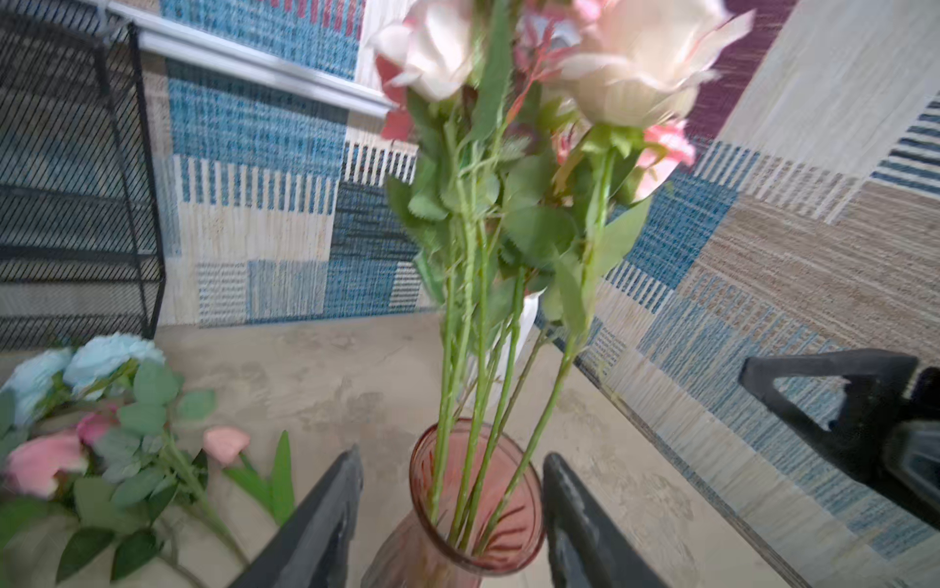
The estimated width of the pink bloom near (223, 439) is 4.3 cm.
